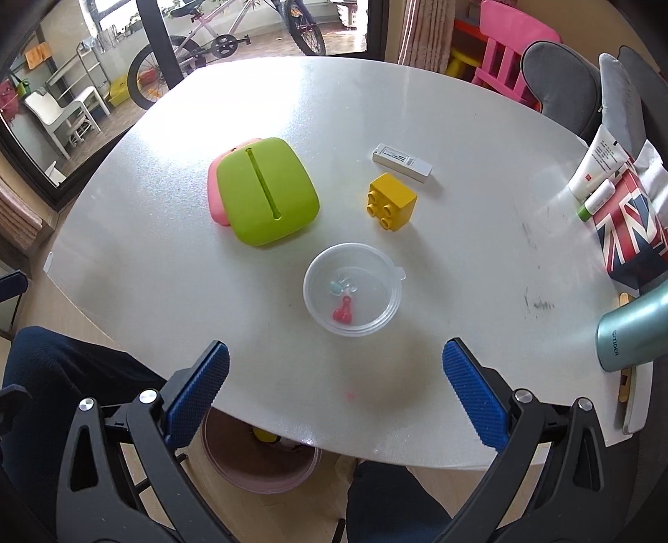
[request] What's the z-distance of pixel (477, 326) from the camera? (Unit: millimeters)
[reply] 165 mm
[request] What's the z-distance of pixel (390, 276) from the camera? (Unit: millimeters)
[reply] 168 mm
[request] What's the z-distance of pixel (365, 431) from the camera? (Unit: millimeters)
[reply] 141 mm
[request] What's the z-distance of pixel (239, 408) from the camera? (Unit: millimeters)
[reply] 149 mm
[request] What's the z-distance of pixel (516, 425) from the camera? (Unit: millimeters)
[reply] 51 mm
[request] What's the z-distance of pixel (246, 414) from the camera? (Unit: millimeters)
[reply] 147 mm
